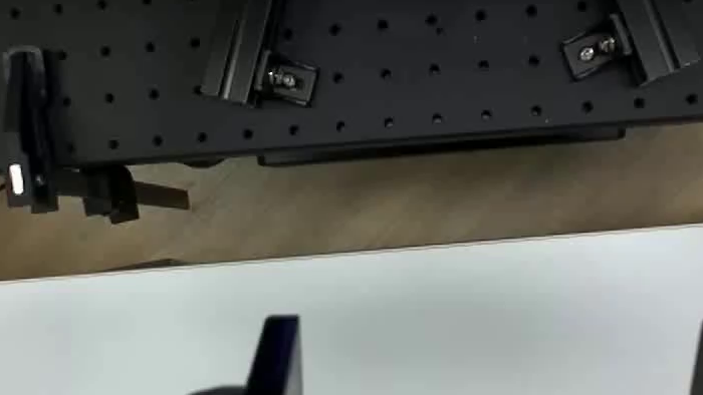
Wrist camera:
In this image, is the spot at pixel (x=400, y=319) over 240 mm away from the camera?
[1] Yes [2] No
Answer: [1] Yes
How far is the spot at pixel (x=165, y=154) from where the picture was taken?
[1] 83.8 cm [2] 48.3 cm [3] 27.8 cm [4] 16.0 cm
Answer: [2] 48.3 cm
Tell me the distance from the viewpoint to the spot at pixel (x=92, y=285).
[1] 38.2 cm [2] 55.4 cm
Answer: [2] 55.4 cm
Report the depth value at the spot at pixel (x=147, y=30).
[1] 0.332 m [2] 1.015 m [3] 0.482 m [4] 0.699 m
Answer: [3] 0.482 m
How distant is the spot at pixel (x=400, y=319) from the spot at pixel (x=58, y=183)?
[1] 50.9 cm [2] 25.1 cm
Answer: [2] 25.1 cm
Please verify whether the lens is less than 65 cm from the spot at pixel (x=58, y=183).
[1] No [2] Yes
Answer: [2] Yes
